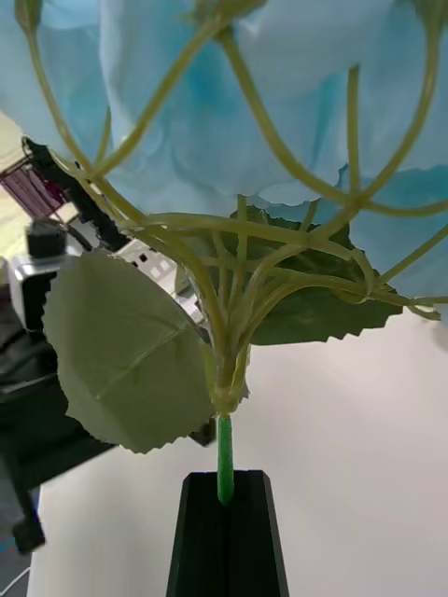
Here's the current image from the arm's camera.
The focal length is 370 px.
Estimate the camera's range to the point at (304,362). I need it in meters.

~0.436 meters

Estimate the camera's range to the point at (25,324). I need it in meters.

~0.211 meters

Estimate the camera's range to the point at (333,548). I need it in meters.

~0.284 meters

